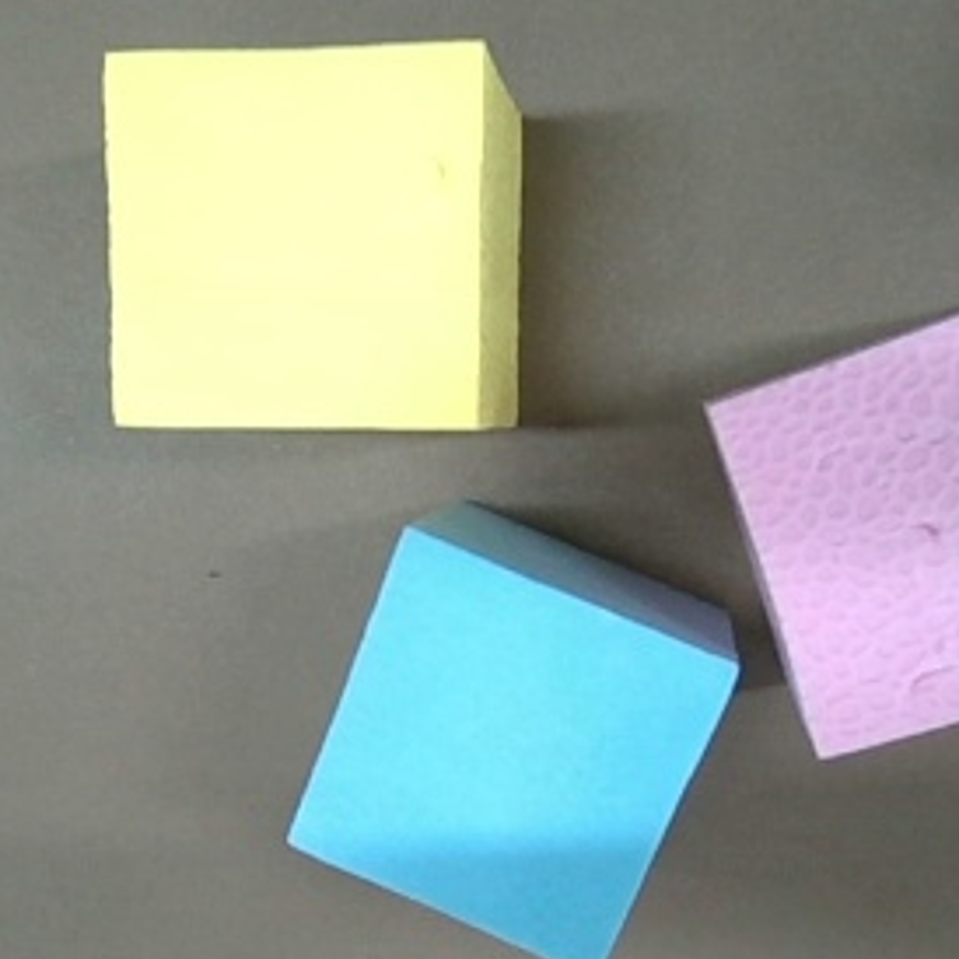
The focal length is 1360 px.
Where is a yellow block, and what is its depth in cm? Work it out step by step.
Pixel: (313, 204)
Opposite edges: (313, 50), (313, 425)
Apparent size = 425 - 50 = 375 px
Real size ≈ 5.7 cm
Depth = focal length · real size / apparent size = 1360 · 5.7 / 375 = 20.7 cm
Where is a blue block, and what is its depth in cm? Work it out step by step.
Pixel: (537, 694)
Opposite edges: (354, 664), (676, 802)
Apparent size = √((676 - 354)² + (802 - 664)²) = 350 px
Real size ≈ 5.7 cm
Depth = focal length · real size / apparent size = 1360 · 5.7 / 350 = 22.1 cm
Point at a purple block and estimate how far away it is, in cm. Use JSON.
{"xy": [950, 488], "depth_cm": 20.2}
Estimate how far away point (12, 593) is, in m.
0.30
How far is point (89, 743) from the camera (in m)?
0.30
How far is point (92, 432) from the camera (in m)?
0.29
